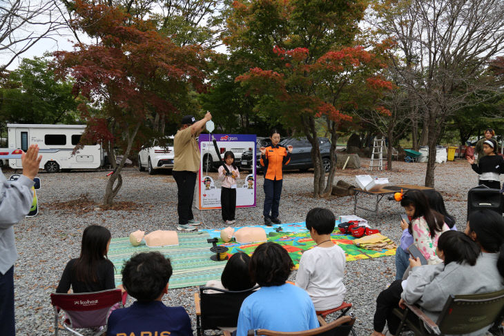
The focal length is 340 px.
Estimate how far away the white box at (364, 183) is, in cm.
632.8
